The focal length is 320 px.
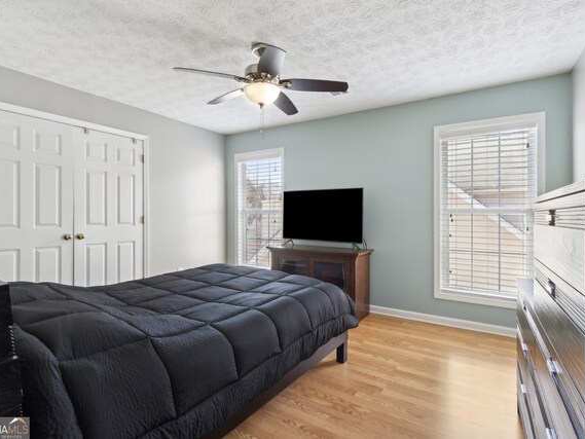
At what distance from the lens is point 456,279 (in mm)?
3506

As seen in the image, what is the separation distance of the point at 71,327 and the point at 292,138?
12.9 feet

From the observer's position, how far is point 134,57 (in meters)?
2.73

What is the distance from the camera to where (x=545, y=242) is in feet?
4.09

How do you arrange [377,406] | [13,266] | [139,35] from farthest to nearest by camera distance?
[13,266] > [139,35] > [377,406]

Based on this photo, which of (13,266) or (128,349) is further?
(13,266)

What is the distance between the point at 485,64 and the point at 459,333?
2618mm

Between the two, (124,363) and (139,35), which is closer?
(124,363)

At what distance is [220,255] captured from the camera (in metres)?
5.32

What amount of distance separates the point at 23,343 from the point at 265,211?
13.4 ft

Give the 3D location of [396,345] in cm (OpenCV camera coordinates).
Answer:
(98, 119, 297)

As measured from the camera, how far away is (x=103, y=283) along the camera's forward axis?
369 centimetres

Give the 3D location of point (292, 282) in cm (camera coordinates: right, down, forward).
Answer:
(0, 51, 256)

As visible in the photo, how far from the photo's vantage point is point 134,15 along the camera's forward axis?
2.17 meters

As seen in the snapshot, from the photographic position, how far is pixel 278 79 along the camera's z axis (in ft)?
8.06

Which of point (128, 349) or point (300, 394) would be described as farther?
point (300, 394)

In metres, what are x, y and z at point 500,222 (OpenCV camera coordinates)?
(2.17, 0.03, 3.28)

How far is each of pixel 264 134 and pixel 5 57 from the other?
3.01 meters

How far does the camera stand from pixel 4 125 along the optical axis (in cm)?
294

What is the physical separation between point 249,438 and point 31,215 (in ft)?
9.77

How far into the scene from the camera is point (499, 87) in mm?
3242

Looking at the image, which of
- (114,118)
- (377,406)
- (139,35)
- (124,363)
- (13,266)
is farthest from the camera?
(114,118)

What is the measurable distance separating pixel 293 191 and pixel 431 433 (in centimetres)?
318
